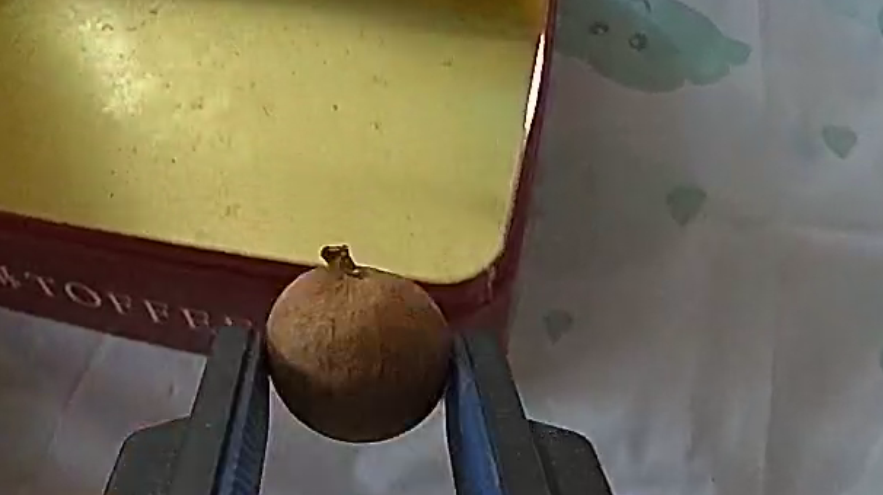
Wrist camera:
For the small brown fruit at [354, 337], is its width over 0.01 m? True or false? -> true
which one is more distant the small brown fruit at [354, 337] or the gold tin tray
Use a full sentence. -> Looking at the small brown fruit at [354, 337] and the gold tin tray, the one further back is the gold tin tray.
Find the real distance, not the image one, between the gold tin tray at [120, 61] and the small brown fruit at [354, 337]. Report lengths in m. Use a full sentence. -> A string stretched from the gold tin tray at [120, 61] to the small brown fruit at [354, 337] would measure 0.203 m.
